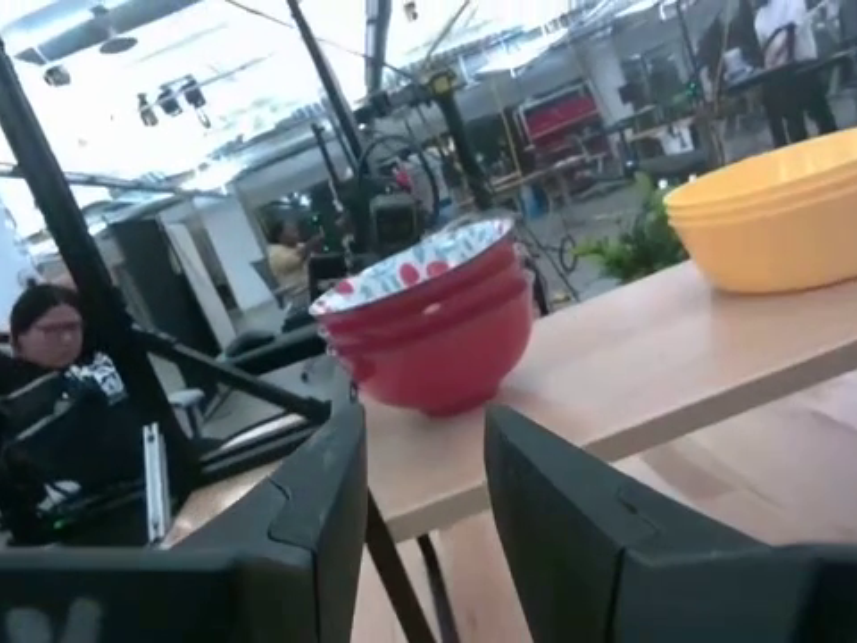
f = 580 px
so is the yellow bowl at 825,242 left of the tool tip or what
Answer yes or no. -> no
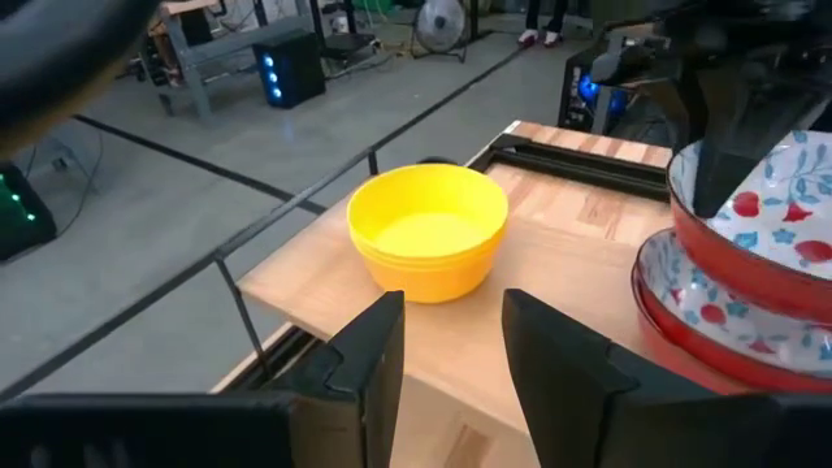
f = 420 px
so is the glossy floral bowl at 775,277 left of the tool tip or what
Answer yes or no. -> no
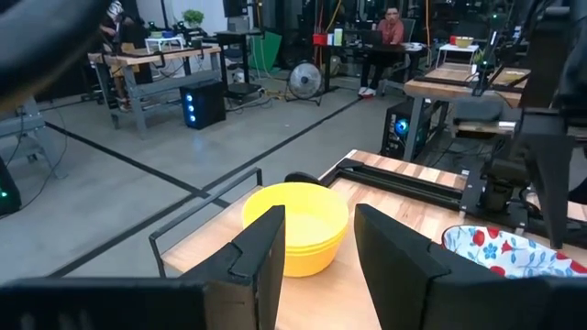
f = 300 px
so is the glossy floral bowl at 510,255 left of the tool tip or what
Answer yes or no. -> no
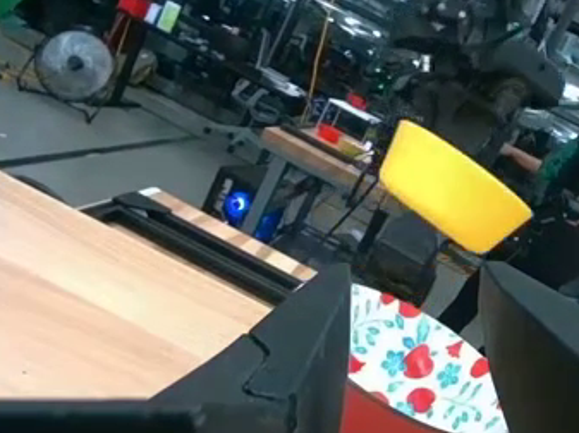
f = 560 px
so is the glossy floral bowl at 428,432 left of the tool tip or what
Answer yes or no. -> no
